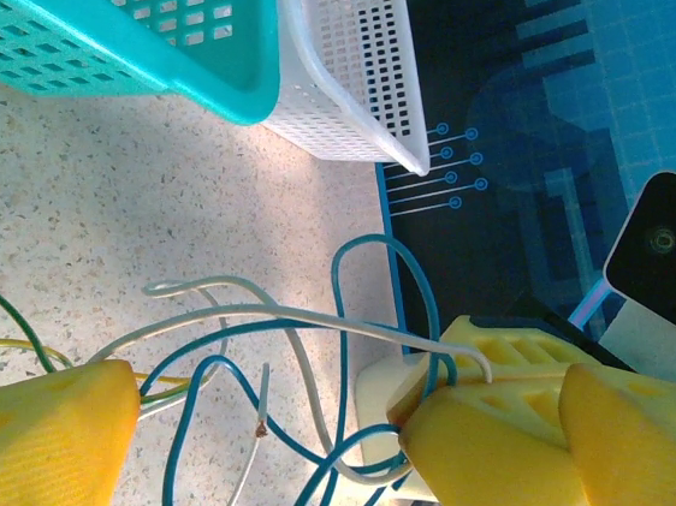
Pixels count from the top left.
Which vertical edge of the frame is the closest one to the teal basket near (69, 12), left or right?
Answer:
left
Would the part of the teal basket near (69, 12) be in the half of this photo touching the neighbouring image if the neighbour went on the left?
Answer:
yes
